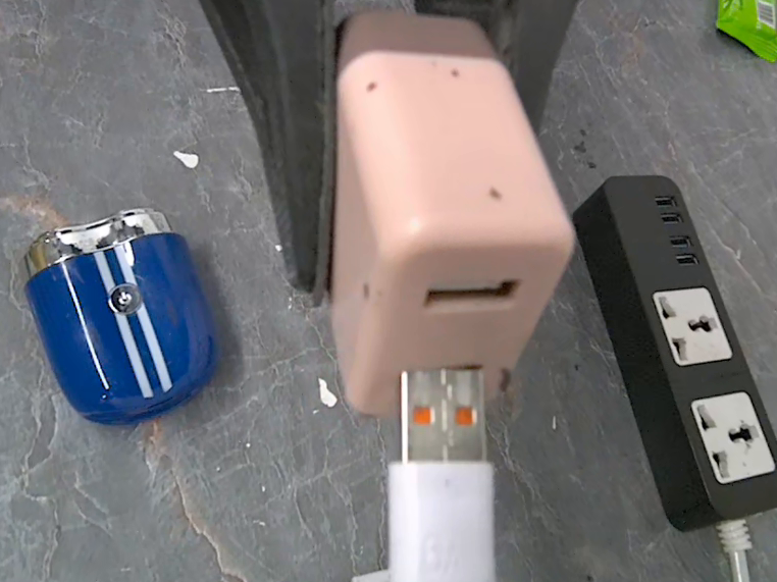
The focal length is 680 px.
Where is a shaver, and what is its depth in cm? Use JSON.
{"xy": [115, 291], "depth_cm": 23.9}
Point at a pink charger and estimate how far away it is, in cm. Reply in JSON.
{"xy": [455, 234], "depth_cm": 7.9}
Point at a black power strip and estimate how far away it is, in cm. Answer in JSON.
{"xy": [720, 473], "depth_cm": 29.5}
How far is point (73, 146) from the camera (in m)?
0.29
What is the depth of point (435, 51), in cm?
9.9
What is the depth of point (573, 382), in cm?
32.4
